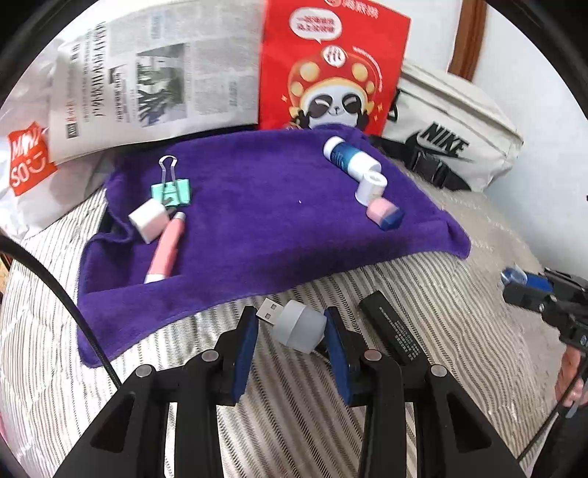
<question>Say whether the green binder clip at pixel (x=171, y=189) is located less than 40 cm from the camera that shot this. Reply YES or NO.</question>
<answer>YES.</answer>
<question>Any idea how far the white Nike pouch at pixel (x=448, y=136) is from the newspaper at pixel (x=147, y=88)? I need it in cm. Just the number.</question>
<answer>46.5</answer>
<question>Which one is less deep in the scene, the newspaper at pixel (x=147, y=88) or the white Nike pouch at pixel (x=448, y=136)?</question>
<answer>newspaper</answer>
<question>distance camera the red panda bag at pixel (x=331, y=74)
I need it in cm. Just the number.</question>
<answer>23.7</answer>
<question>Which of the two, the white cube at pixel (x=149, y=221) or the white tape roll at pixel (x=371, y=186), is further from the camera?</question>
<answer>white tape roll</answer>
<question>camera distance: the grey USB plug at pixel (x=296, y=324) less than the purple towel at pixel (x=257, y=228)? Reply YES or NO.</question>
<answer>YES.</answer>
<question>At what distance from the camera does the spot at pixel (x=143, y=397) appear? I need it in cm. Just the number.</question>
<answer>5.1</answer>
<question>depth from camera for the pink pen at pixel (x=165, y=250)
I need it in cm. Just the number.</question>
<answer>16.0</answer>
